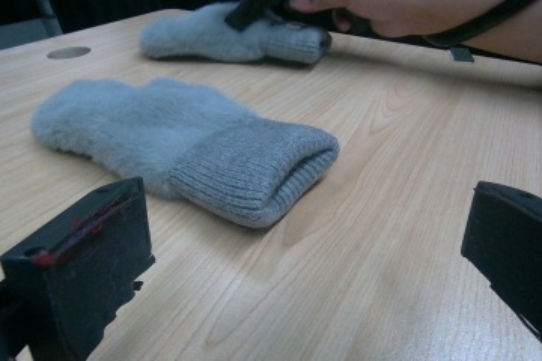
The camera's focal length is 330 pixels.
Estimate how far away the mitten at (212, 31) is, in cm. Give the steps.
Real span ≈ 20.9 cm
Endpoints: (143, 30), (327, 34)
Apparent span = √((327 − 143)² + (34 − 30)²) = 184 px
Depth = focal length × real span / apparent span = 330 × 20.9 / 184 = 37.5 cm
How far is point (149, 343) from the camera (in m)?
0.128
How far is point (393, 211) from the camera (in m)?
0.184
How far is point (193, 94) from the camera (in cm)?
23.7
